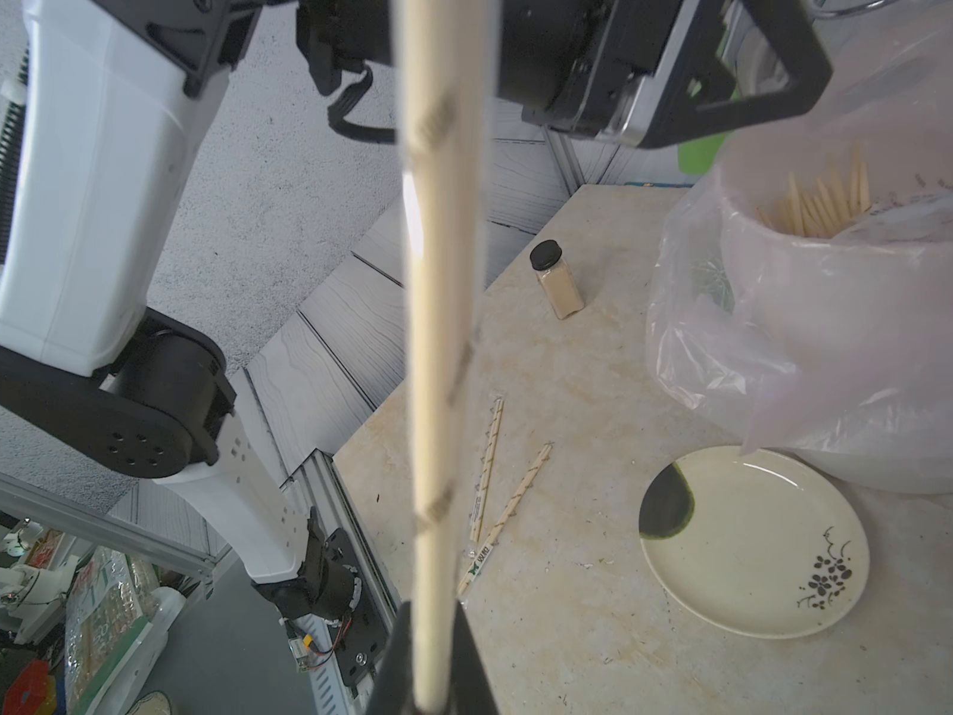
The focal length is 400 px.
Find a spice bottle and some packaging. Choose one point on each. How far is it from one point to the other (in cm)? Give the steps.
Spice bottle: at (549, 264), depth ≈ 54.3 cm
Packaging: at (839, 346), depth ≈ 19.6 cm
Offset across the image ≈ 13.6 cm
Depth offset = 54.3 - 19.6 = 34.7 cm
Distance = √(offset across the image² + depth offset²) = √(13.6² + 34.7²) = 37.3 cm
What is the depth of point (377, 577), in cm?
52.9
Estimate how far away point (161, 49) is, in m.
0.150
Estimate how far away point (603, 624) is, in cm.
36.3
